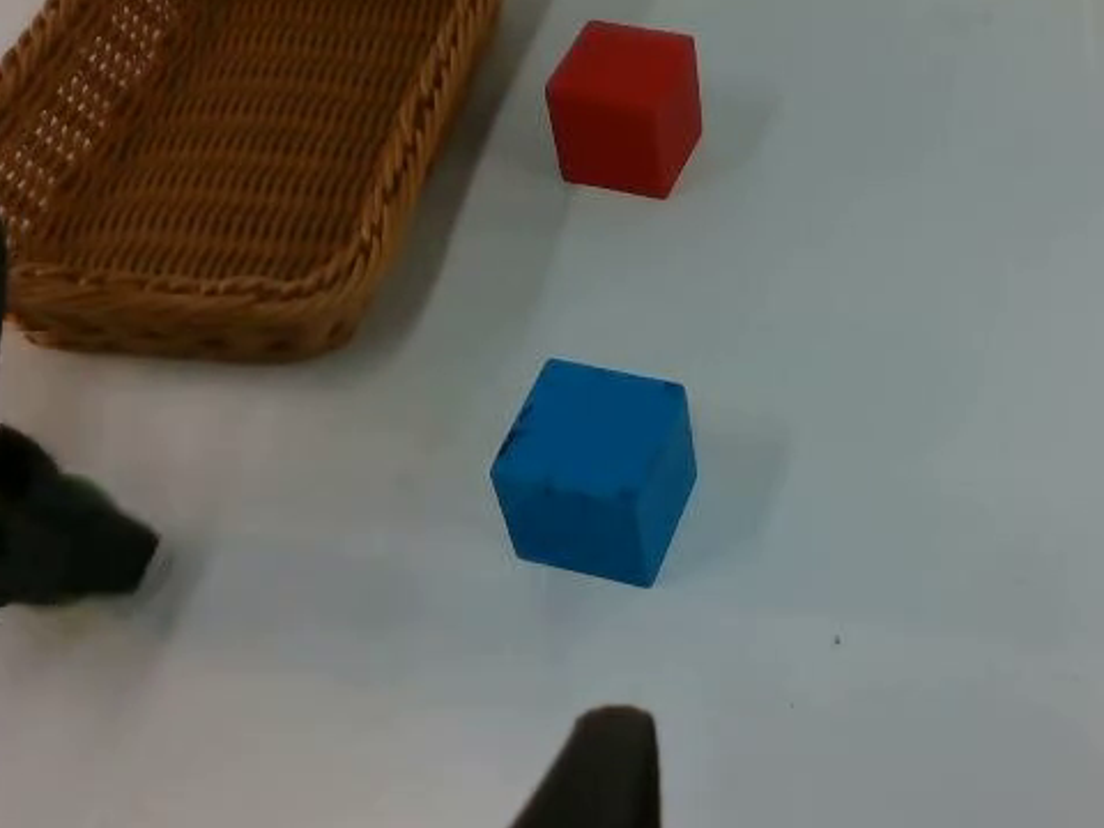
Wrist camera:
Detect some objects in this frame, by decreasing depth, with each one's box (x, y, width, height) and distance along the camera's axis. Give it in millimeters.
red cube: [545, 21, 157, 177], 548 mm
blue cube: [490, 359, 207, 227], 428 mm

